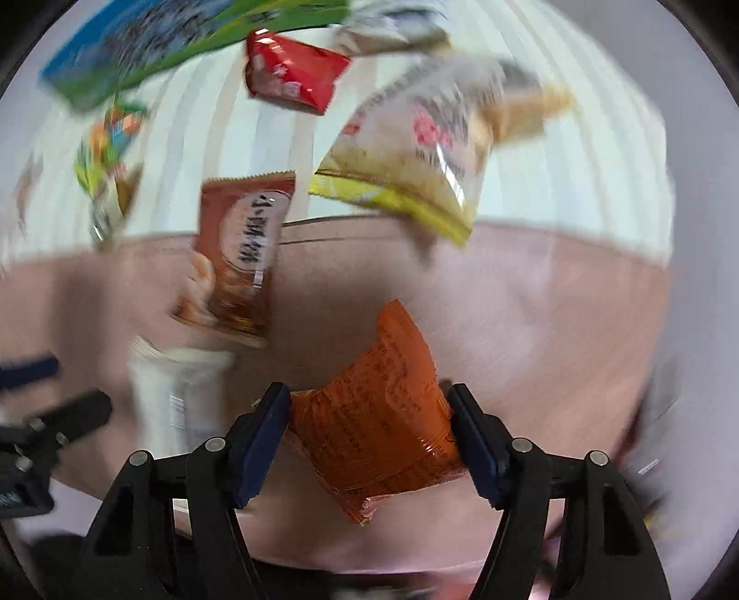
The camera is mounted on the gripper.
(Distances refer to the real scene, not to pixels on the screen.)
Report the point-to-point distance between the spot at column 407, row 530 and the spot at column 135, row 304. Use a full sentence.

The spot at column 135, row 304 lies at a distance from the spot at column 407, row 530 of about 217 mm.

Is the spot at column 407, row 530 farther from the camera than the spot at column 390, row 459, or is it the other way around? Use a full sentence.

Comparing how far the spot at column 407, row 530 and the spot at column 390, row 459 are from the camera, the farther is the spot at column 407, row 530.

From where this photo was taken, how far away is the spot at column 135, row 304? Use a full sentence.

Along the camera's viewing axis, the spot at column 135, row 304 is 129 mm out.

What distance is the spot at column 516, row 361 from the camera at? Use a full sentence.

The range from the camera to the spot at column 516, row 361 is 130 mm.

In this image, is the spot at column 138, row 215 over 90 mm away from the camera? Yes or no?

yes

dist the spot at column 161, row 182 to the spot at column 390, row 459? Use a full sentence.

The Euclidean distance from the spot at column 161, row 182 to the spot at column 390, row 459 measures 185 mm.

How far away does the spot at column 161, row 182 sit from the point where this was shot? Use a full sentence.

From the lens, the spot at column 161, row 182 is about 124 mm away.

